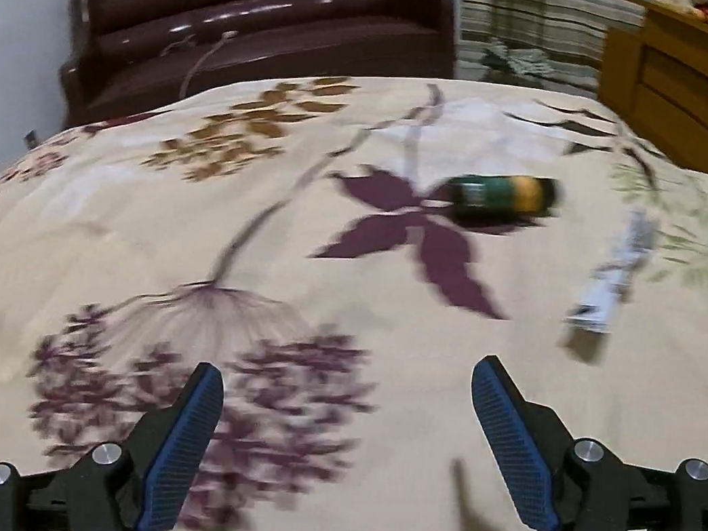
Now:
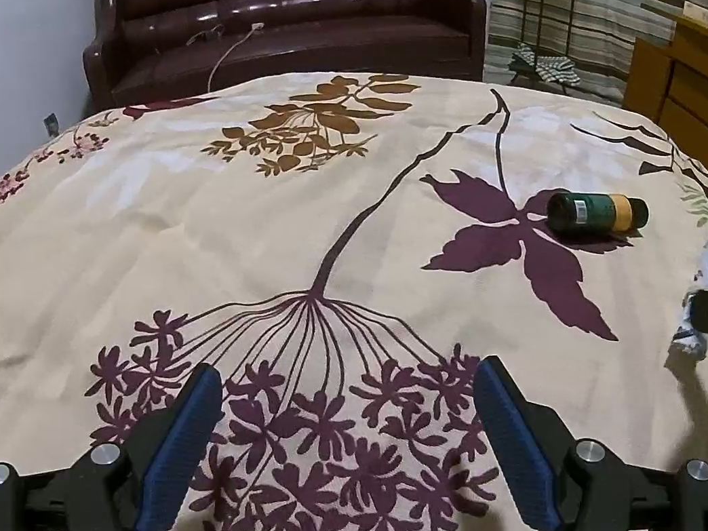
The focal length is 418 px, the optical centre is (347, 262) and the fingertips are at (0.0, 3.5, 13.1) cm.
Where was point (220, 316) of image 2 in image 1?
[134, 306]
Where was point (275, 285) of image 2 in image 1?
[181, 277]
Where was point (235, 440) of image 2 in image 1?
[134, 408]
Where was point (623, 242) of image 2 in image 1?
[530, 222]
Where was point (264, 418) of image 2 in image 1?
[158, 390]
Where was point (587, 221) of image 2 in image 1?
[486, 203]
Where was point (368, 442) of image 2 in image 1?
[237, 410]
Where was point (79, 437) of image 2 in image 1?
[21, 412]
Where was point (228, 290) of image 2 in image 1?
[144, 284]
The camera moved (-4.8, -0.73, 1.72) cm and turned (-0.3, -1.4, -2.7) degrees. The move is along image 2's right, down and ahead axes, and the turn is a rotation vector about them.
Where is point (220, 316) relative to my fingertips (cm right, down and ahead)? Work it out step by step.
Match in image 1: (134, 306)
Lens distortion: too large to triangulate
Estimated depth ≈ 17.6 cm
Right of the camera ≈ -5.6 cm
Down from the camera ≈ 2.4 cm
Offset = (right, down, depth) − fingertips = (-5.6, 2.4, 17.6) − (0.0, 3.5, 13.1) = (-5.6, -1.1, 4.5) cm
Between the fingers? no
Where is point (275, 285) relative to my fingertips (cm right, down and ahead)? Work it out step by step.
Match in image 1: (181, 277)
Lens distortion: too large to triangulate
Estimated depth ≈ 19.0 cm
Right of the camera = (x − centre x) × depth ÷ focal length = (275 − 347) × 19.0 ÷ 418 = -3.3 cm
Down from the camera = (y − centre y) × depth ÷ focal length = (285 − 262) × 19.0 ÷ 418 = 1.0 cm
Offset = (right, down, depth) − fingertips = (-3.3, 1.0, 19.0) − (0.0, 3.5, 13.1) = (-3.3, -2.5, 5.9) cm
Between the fingers? no
